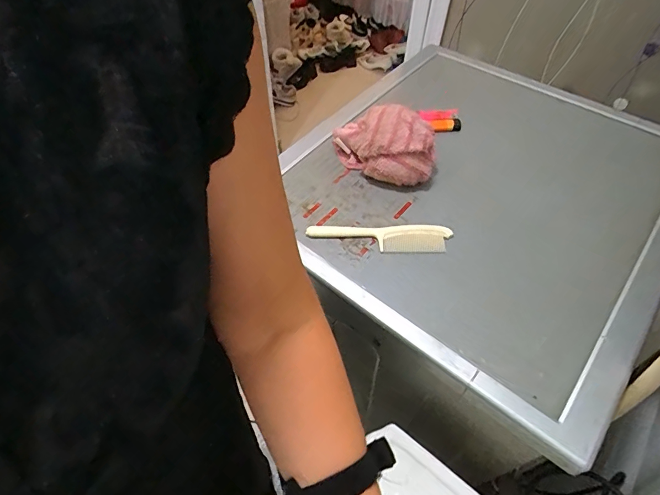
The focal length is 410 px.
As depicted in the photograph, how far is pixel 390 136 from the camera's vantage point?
1.903 ft

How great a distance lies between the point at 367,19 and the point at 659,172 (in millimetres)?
2045

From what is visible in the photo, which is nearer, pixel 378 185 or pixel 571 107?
pixel 378 185

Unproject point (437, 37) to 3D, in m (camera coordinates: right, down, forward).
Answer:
(0.268, -0.524, 1.013)

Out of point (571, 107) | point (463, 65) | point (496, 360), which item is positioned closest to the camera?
point (496, 360)

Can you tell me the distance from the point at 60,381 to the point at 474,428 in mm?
464

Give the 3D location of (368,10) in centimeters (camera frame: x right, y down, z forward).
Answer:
(21.9, -136.2, 233.4)

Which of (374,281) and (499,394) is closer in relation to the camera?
(499,394)

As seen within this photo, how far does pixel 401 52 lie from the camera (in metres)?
2.188

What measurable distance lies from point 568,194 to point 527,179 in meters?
0.105

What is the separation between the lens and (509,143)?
34.52 inches

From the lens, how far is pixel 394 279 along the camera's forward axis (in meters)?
0.528

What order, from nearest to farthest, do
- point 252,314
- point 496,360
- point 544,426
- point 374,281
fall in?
point 252,314
point 544,426
point 496,360
point 374,281

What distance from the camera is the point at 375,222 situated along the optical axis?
580mm

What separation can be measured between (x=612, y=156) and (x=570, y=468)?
0.620 metres

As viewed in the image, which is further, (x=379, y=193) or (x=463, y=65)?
(x=463, y=65)

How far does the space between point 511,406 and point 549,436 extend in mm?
41

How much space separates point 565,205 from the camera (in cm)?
94.1

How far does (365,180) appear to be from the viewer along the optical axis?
0.624m

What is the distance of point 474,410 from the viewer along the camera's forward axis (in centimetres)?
45.8

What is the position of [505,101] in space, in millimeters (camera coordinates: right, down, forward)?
(349, -291, 808)

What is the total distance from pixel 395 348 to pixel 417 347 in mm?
44

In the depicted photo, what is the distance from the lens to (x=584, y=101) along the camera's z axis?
709 mm
